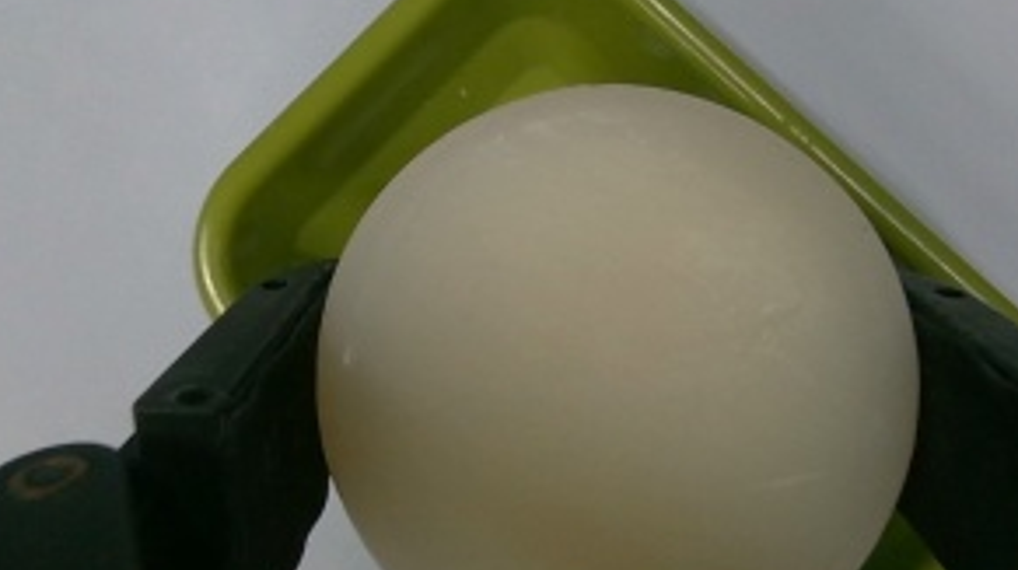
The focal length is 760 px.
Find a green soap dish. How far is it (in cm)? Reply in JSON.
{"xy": [533, 15], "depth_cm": 14.8}
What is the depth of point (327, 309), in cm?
8.4
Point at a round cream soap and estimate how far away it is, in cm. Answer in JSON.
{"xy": [620, 347], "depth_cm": 7.3}
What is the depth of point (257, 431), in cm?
7.0
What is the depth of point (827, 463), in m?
0.074
